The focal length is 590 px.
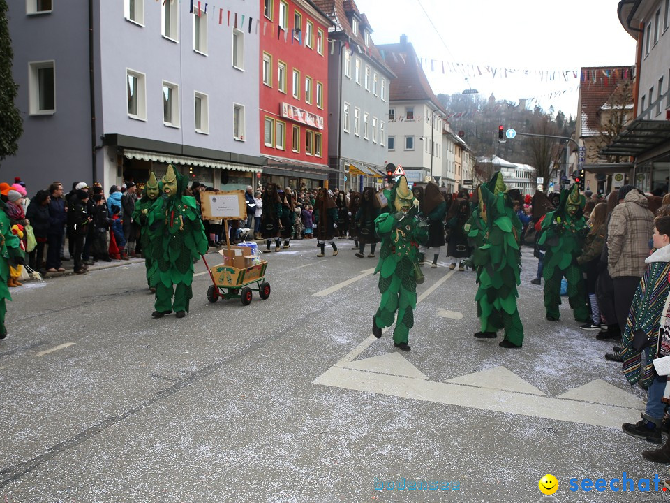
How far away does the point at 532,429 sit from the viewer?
4321 mm

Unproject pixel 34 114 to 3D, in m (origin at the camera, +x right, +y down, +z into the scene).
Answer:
(-9.61, -4.37, 18.77)

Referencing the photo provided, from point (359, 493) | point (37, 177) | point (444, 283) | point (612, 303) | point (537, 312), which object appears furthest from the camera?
point (37, 177)

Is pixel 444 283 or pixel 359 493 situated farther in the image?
pixel 444 283

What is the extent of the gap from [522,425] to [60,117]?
18093 mm

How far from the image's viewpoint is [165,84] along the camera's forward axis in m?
21.0

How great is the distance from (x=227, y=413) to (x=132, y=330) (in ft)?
9.98

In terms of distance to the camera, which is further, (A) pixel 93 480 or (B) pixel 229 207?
(B) pixel 229 207

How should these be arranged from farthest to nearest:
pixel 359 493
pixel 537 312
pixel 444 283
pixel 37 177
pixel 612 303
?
pixel 37 177 > pixel 444 283 > pixel 537 312 > pixel 612 303 > pixel 359 493

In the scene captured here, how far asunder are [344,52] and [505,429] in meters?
37.3

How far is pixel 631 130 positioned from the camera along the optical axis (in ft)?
52.6

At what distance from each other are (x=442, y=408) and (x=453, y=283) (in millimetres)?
6997

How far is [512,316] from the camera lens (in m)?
6.69

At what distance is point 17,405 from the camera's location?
453 cm

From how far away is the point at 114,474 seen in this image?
347 centimetres

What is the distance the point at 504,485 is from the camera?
3.48 m

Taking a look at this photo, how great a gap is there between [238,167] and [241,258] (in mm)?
16687

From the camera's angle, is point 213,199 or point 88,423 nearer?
point 88,423

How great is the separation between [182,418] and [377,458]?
1.50m

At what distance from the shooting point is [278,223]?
53.6ft

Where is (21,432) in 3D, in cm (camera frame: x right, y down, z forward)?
(-216, 124, 404)

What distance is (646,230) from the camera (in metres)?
6.10

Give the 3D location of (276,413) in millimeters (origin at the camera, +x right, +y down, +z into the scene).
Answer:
(-444, 1229, 4500)
